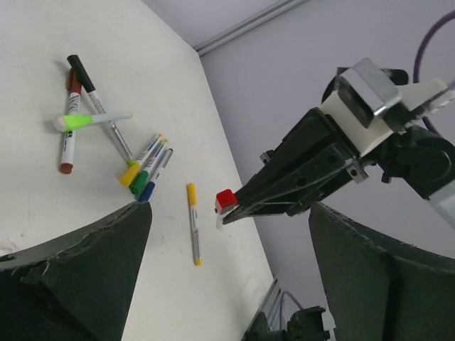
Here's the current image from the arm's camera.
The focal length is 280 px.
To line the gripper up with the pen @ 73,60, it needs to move 17.4cm left.
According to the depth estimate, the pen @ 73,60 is 30.6cm from the camera.
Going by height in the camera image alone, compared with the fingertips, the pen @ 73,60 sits higher.
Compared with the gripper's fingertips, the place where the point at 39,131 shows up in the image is higher.
